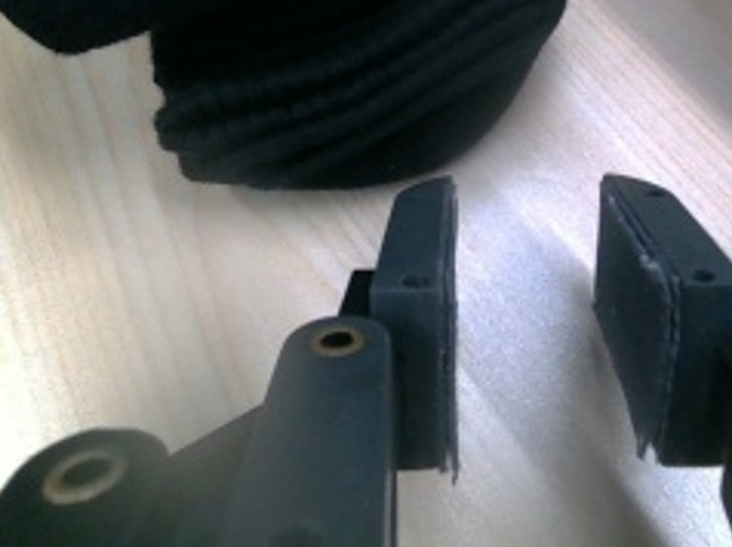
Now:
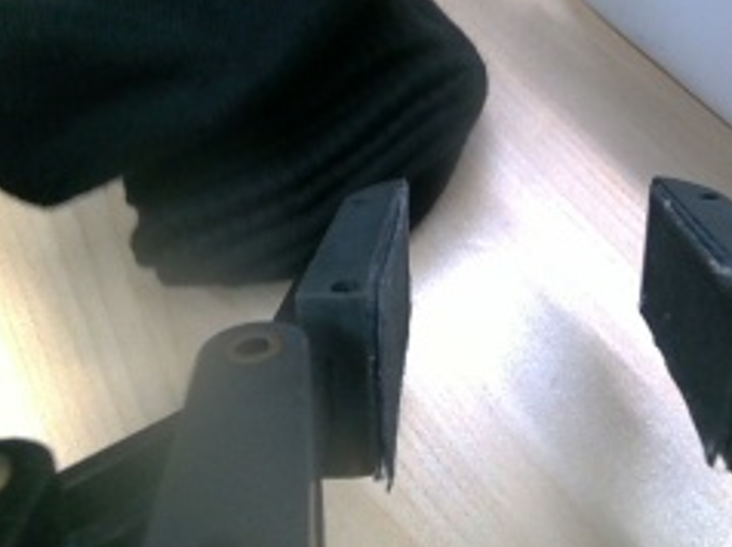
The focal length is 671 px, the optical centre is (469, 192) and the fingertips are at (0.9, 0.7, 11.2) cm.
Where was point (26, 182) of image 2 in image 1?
[37, 14]
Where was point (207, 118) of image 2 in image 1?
out of view
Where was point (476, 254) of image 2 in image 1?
[549, 190]
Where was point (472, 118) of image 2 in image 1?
[547, 29]
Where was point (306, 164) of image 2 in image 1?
[360, 56]
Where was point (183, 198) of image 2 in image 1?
[221, 73]
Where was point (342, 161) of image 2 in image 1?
[401, 56]
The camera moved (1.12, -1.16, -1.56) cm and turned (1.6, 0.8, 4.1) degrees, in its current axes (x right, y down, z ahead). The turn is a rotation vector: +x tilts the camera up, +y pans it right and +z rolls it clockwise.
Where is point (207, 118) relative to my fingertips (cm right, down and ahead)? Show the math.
Match in image 1: out of view, so can't triangulate
Depth ≈ 12.0 cm
Right of the camera = (x − centre x) × depth / focal length = (207 − 469) × 12.0 / 671 = -4.7 cm
Down from the camera = (y − centre y) × depth / focal length = (118 − 192) × 12.0 / 671 = -1.3 cm
From the fingertips = (right, down, depth) − fingertips = (-4.7, -1.3, 12.0) − (0.9, 0.7, 11.2) = (-5.6, -2.0, 0.8) cm
Is that point where the fingertips would close? no
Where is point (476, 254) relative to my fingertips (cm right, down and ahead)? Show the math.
Match in image 1: (549, 190)
Lens distortion: small
With the camera's turn undone = (549, 190) rotated by (-1.6, -0.8, -4.1) degrees = (540, 203)
Parallax in x = 540 − 476 = 64 px
Pixels from centre = 540 − 469 = 71 px
Depth = (focal length × move right − pixels from centre × move ahead) / parallax = (671 × 1.12 − 71 × (-1.56)) / 64 = (751.52 − (-110.76)) / 64 = 862.28 / 64 = 13.5 cm
Right of the camera = (x − centre x) × depth / focal length = (476 − 469) × 13.5 / 671 = 0.1 cm
Down from the camera = (y − centre y) × depth / focal length = (254 − 192) × 13.5 / 671 = 1.2 cm
From the fingertips = (right, down, depth) − fingertips = (0.1, 1.2, 13.5) − (0.9, 0.7, 11.2) = (-0.8, 0.5, 2.3) cm
Is that point where the fingertips would close? no
